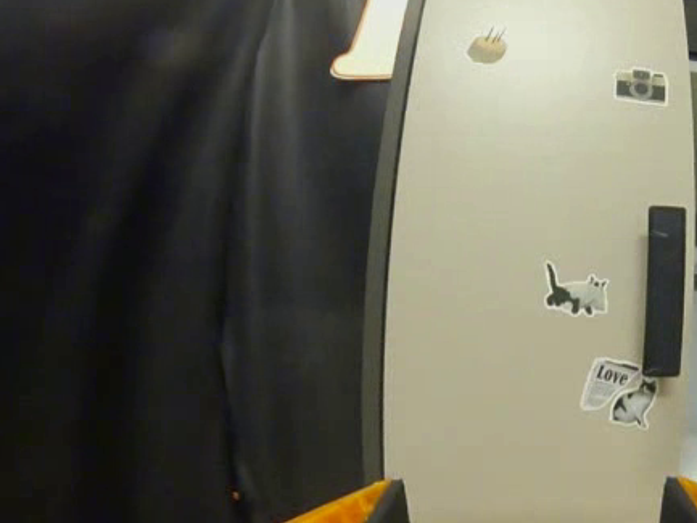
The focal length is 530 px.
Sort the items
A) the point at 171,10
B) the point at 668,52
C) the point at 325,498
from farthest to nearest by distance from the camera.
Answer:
1. the point at 325,498
2. the point at 171,10
3. the point at 668,52

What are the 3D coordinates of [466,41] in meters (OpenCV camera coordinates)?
(0.088, -0.216, 0.400)

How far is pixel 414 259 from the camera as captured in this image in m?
0.395

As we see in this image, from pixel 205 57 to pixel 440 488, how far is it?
0.774 metres

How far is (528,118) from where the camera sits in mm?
377

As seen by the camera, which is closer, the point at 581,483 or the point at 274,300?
the point at 581,483

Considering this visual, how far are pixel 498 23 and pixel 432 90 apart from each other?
0.311 feet

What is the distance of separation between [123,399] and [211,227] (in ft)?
1.181

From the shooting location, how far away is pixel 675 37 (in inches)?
13.48

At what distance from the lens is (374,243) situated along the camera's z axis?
404 mm

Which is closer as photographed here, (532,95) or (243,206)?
(532,95)

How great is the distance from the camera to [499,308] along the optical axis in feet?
1.227

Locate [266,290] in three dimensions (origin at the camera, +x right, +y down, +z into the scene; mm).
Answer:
(-147, 56, 900)

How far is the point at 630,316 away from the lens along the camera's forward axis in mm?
342

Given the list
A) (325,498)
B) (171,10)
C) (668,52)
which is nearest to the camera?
(668,52)

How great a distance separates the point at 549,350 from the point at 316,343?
0.563 metres

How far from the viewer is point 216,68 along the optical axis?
0.819 metres

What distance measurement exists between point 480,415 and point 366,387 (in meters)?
0.094

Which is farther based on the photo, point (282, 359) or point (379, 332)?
point (282, 359)

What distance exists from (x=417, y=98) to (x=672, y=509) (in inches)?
14.94

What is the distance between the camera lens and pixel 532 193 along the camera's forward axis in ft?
1.217

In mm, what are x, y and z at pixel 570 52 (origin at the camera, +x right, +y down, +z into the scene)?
(174, -204, 371)

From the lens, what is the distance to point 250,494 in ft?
3.038
